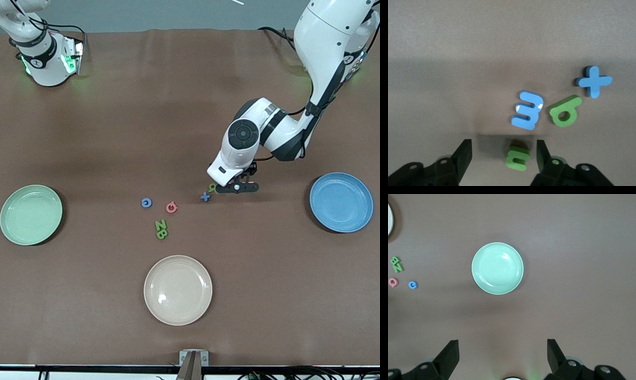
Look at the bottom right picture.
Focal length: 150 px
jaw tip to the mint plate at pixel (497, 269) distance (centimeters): 44.9
